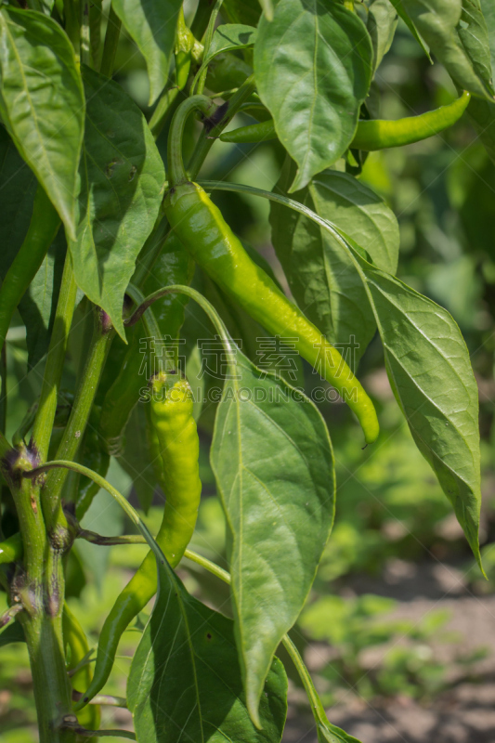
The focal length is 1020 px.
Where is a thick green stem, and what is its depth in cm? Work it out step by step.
Position in the image: (77, 417)
Edge pixels: (49, 530), (107, 317)
Span in pixels = √((107 - 49)² + (530 - 317)²) = 221 px
Actual span ≈ 8.1 cm
Depth = focal length · actual span / span in pixels = 1020 · 8.1 / 221 = 37.4 cm
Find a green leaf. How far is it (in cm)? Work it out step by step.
Position in the image: (269, 507)
Edge pixels: (255, 719), (269, 373)
Span in pixels = √((269 - 255)² + (719 - 373)²) = 346 px
Actual span ≈ 11.2 cm
Depth = focal length · actual span / span in pixels = 1020 · 11.2 / 346 = 33.0 cm
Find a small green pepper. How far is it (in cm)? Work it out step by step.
Position in the image: (250, 277)
Edge pixels: (169, 135), (375, 438)
Span in pixels = √((375 - 169)² + (438 - 135)²) = 366 px
Actual span ≈ 13.8 cm
Depth = focal length · actual span / span in pixels = 1020 · 13.8 / 366 = 38.5 cm
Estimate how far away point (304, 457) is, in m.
0.344
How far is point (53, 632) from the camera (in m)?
0.381
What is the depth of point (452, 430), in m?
0.380
